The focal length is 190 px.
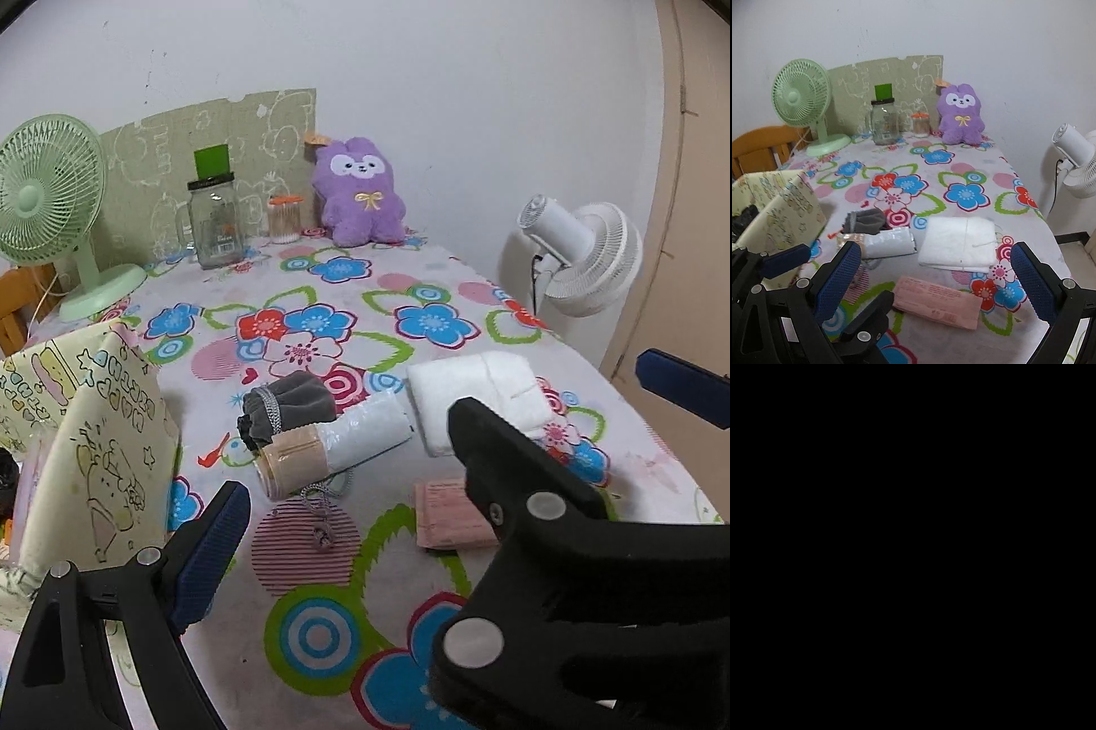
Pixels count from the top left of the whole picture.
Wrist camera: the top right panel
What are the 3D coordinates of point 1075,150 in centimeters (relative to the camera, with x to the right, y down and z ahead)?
(53.5, -11.6, 45.1)

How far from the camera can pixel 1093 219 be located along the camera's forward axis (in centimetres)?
79.8

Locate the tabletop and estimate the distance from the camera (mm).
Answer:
(967, 165), 421 mm

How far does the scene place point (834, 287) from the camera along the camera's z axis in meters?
0.076

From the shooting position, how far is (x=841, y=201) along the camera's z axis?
1.100ft

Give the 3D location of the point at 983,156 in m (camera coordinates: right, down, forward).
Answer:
(0.181, -0.069, 0.464)

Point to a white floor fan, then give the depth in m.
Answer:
(1086,161), 0.438 m

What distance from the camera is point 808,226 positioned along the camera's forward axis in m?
0.236

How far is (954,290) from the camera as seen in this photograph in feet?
0.547

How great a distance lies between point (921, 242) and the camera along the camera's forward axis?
9.42 inches

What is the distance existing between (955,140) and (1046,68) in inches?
18.91

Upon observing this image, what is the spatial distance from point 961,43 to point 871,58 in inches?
12.50

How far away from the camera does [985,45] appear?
0.489 meters

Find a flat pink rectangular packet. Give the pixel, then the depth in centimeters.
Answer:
[938, 302], 15.7 centimeters

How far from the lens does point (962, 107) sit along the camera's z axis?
515 millimetres

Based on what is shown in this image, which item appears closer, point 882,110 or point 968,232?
point 968,232

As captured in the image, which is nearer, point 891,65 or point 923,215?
point 923,215

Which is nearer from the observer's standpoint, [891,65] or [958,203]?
[958,203]

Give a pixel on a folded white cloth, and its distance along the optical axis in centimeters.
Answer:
[959, 244], 20.3 centimeters

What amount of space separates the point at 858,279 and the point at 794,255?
0.297ft

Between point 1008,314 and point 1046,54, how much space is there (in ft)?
2.611
